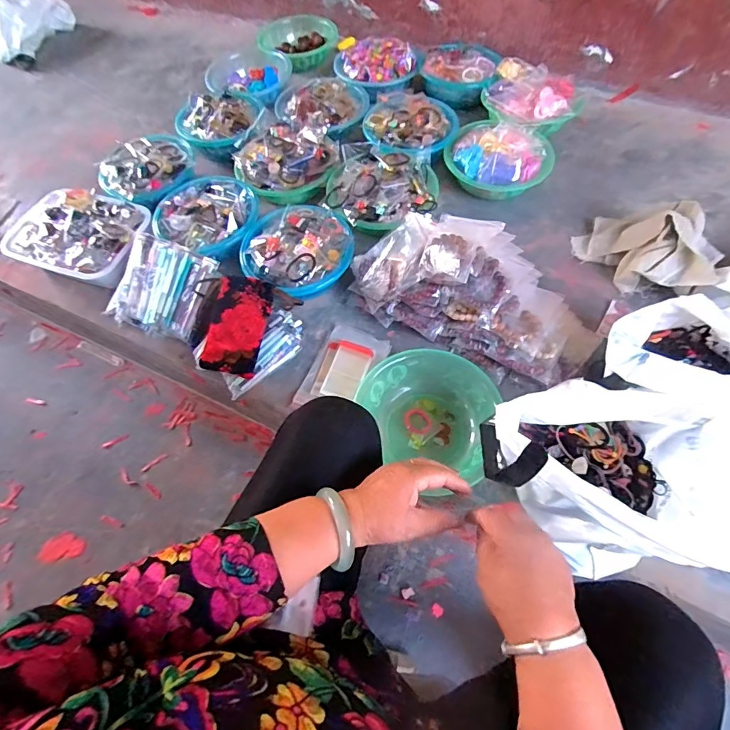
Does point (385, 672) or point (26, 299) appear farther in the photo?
point (26, 299)

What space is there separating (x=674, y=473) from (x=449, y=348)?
14.92 inches

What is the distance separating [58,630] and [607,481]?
0.621m

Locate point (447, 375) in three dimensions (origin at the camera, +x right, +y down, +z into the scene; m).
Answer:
(0.143, 0.018, 0.711)

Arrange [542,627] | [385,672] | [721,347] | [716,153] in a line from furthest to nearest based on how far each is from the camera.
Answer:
[716,153] → [721,347] → [385,672] → [542,627]

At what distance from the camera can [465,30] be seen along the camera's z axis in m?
1.157

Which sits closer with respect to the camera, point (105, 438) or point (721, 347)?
point (721, 347)

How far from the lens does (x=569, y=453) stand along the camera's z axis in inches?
24.05

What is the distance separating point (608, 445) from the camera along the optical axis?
1.979 feet

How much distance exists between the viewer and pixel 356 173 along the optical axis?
876mm

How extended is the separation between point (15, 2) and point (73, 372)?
1.148 meters

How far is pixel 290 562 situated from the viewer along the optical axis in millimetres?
349

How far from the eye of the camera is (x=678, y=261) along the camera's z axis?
2.504 ft

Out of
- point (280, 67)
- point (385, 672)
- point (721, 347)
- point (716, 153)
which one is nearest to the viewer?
point (385, 672)

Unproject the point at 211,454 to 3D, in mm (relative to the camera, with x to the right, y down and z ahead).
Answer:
(-339, 197, 908)

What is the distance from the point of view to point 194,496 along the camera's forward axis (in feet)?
2.891

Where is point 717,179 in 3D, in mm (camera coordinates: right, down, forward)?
(818, -431, 951)

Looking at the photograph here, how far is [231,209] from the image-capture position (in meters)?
0.858

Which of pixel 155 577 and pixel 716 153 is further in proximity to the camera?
pixel 716 153

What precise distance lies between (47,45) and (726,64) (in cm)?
189.3

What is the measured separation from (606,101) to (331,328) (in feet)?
3.334

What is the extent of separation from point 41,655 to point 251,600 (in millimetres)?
138

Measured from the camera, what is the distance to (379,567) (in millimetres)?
774
